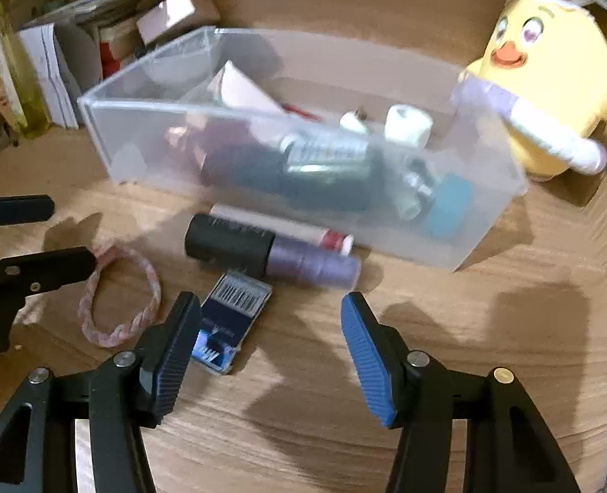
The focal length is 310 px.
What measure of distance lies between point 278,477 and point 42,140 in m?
0.40

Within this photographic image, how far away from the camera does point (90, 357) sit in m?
0.12

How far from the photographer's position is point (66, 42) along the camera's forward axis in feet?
0.60

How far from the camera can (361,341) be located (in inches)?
3.80

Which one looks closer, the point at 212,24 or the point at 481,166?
the point at 481,166

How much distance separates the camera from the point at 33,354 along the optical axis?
0.12 meters

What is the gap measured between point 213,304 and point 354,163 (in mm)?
95

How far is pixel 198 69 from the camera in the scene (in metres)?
0.25

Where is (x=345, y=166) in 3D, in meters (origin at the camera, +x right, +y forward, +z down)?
(0.019, 0.136, -0.036)

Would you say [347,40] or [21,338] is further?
[347,40]

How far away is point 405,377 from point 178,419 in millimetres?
101

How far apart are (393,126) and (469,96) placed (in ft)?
0.25

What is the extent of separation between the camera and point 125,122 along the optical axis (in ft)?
0.49

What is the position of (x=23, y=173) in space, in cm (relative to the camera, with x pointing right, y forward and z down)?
(-28.8, 21.1, -7.0)

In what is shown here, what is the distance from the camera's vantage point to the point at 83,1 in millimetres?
183

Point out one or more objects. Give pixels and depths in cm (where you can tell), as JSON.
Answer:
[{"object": "blue barcoded card", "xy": [232, 321], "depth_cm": 14.0}, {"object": "purple tube", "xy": [274, 254], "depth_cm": 14.7}, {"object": "clear bin", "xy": [274, 118]}]

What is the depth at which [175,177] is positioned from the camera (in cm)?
18.2

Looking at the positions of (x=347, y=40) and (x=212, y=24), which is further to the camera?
(x=212, y=24)
